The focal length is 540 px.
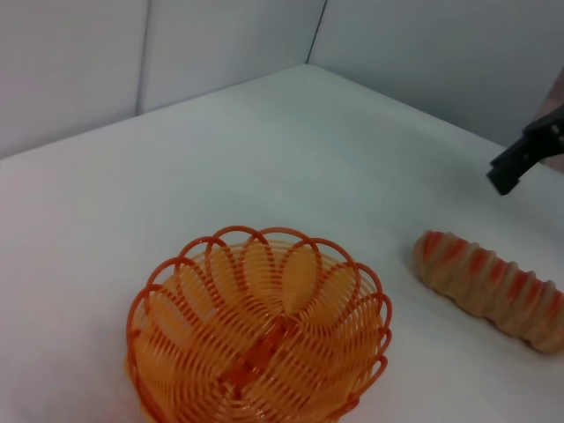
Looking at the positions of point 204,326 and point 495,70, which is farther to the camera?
point 495,70

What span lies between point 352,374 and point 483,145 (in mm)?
540

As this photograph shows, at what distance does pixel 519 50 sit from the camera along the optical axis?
74.5 centimetres

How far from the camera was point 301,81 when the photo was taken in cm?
79.5

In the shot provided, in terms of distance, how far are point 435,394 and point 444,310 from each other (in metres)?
0.089

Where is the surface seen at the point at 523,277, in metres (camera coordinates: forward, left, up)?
(0.399, -0.183, -0.046)

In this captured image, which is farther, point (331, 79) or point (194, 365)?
point (331, 79)

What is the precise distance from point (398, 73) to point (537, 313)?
528 mm

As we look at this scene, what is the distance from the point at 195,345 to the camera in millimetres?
317

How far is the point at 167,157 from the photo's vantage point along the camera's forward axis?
51.0 cm

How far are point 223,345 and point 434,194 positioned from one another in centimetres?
34.4

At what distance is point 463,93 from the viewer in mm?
800

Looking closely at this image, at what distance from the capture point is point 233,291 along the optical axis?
0.352 metres

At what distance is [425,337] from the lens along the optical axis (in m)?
0.385

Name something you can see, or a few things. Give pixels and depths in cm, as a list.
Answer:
- grey walls (71, 62): 45.0 cm

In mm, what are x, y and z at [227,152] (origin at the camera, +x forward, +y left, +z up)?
(547, 49, 63)

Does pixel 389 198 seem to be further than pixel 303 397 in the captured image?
Yes

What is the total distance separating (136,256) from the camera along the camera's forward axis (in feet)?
1.249
